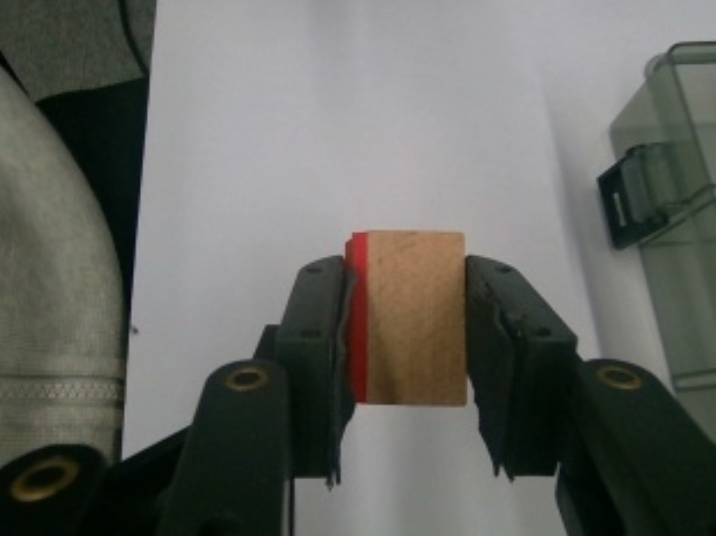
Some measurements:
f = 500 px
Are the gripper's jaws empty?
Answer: No, they're holding something.
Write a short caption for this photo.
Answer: A black gripper holds a wooden block with a red side over a white surface.
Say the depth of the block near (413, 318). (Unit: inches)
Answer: about 3.6 inches
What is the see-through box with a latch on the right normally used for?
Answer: Storing small items
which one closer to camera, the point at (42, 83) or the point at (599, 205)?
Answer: the point at (599, 205)
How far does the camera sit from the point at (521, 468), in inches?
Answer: about 3.0 inches
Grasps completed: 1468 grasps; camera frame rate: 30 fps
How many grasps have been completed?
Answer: 1468 grasps have been completed.
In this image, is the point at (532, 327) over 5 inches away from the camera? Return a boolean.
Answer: false
